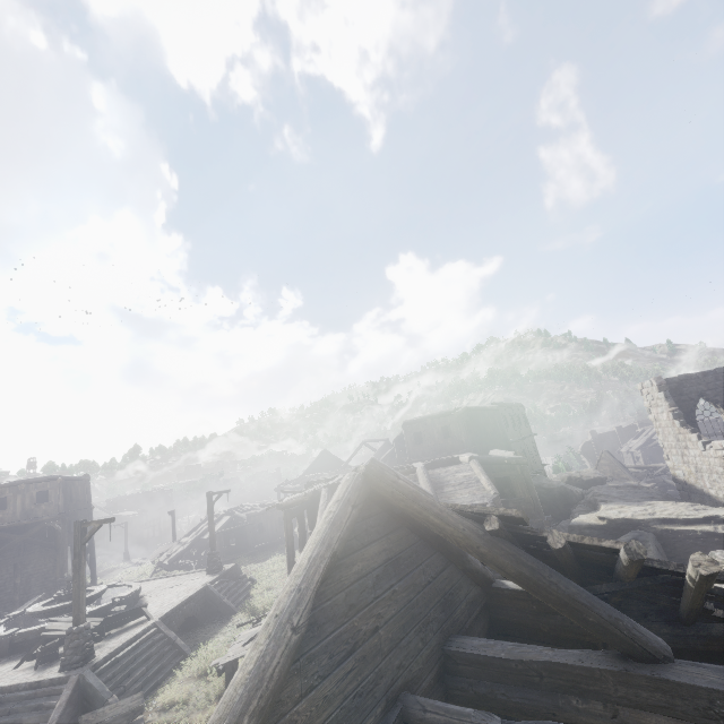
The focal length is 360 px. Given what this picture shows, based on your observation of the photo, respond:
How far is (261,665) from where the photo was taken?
3.42 m

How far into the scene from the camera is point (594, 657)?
514 centimetres

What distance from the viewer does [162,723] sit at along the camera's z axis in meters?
11.2

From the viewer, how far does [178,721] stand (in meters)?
11.2

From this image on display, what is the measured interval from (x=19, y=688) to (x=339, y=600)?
15230 mm

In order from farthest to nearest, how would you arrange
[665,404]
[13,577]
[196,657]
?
1. [13,577]
2. [665,404]
3. [196,657]

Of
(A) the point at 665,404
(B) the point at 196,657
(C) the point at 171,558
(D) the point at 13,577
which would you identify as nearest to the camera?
(B) the point at 196,657

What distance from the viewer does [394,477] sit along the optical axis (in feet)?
17.8

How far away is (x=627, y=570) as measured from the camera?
180 inches

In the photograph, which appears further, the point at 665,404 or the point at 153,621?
the point at 665,404

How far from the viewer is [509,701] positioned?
5.39 m

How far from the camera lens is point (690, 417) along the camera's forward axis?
72.6 feet

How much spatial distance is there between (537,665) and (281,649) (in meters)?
4.11

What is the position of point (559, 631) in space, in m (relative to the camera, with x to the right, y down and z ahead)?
(3.98, 5.44, 7.30)

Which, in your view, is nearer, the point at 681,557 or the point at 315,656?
the point at 315,656

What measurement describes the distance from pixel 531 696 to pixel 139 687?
1436 centimetres

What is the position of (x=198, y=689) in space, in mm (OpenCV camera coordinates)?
(-5715, 11450, 12656)

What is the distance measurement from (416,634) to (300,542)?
14827 millimetres

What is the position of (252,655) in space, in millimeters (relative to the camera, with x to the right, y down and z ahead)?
(-1061, 2853, 3518)

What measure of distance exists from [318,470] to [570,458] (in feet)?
145

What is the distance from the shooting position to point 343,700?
13.9ft

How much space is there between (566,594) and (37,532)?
39083 millimetres

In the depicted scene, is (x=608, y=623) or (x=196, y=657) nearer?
(x=608, y=623)
